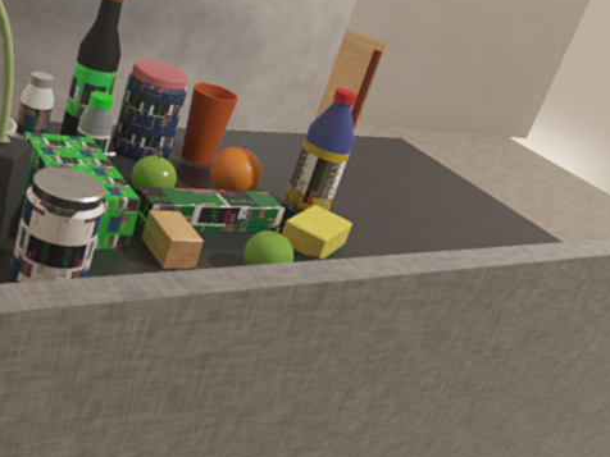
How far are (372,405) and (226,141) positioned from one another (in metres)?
0.979

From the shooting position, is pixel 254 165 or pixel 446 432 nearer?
pixel 446 432

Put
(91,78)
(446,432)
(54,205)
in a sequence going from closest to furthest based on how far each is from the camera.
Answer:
(446,432), (54,205), (91,78)

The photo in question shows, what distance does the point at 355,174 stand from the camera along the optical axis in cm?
153.9

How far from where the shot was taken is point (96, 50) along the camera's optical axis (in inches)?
47.73

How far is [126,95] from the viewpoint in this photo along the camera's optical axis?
1.260 meters

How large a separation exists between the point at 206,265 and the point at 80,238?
0.222 metres

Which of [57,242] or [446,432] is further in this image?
[57,242]

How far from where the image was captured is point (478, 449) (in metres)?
0.683

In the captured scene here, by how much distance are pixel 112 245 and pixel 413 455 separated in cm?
51.7

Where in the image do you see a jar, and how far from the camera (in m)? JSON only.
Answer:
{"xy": [58, 225], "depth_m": 0.855}

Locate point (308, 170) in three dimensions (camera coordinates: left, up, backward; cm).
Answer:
(-0.4, 8.1, -123.5)

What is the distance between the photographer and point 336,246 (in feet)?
3.954

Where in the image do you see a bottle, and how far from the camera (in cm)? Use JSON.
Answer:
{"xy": [95, 59], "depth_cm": 121.6}

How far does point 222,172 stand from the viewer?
1.245m

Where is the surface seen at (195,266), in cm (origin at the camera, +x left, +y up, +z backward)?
(13.0, -4.6, -104.5)

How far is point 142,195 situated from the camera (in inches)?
43.34

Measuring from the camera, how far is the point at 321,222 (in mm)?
1194

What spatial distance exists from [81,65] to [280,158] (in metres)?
0.398

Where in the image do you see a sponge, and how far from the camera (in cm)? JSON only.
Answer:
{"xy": [317, 232], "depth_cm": 115.9}
